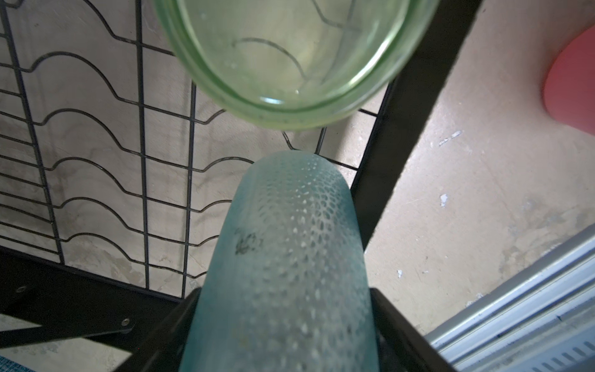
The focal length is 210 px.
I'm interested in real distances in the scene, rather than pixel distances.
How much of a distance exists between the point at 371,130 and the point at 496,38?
92mm

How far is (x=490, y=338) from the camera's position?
250 millimetres

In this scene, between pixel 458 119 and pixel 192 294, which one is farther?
pixel 458 119

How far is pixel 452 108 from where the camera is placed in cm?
15.8

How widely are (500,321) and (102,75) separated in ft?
1.36

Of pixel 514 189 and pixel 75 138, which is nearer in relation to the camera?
pixel 75 138

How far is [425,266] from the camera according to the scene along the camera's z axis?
21.4 centimetres

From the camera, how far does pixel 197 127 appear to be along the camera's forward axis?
14.7 centimetres

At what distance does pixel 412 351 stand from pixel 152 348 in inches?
3.03

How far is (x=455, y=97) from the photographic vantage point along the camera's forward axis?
6.09 inches

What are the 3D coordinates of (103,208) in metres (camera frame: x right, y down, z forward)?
(-0.172, 0.018, 0.175)

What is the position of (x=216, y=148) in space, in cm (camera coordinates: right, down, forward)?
(-6.2, -2.7, 15.4)

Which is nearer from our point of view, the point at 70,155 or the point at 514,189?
the point at 70,155

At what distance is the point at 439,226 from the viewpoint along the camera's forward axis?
0.20 m

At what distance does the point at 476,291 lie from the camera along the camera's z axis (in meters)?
0.22

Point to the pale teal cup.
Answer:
[279,258]

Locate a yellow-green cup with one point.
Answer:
(289,64)

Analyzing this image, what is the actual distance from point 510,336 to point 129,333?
1.258 ft

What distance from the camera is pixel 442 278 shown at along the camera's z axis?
219 mm
